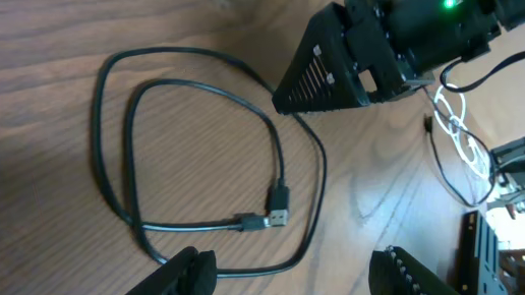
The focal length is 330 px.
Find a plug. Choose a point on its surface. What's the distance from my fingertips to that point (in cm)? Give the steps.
Where the fingertips would meet: pixel (291, 265), depth ~ 9.5 cm
Plug: pixel (279, 192), depth ~ 27.1 cm
Forward = object depth - fingertip depth = 27.1 - 9.5 = 17.6 cm
Right of the fingertips ~ -1.2 cm
Down from the fingertips ~ 0.2 cm
Total distance = sqrt(forward**2 + right**2 + down**2) = sqrt(17.6**2 + (-1.2)**2 + 0.2**2) = 17.6 cm
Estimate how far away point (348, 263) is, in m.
0.301
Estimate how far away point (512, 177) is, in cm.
325.8
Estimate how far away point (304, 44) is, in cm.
22.1
